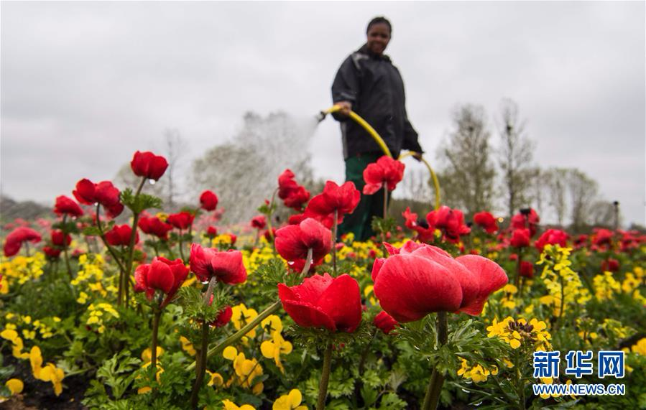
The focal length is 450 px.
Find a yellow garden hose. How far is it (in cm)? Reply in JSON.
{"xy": [385, 146], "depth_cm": 268.8}
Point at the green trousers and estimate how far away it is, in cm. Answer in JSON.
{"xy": [366, 202], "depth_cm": 323.8}
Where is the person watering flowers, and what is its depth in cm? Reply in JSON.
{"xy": [379, 111], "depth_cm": 328.6}
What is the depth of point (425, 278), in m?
0.81
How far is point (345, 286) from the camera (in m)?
0.85
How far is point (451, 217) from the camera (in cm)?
150.1
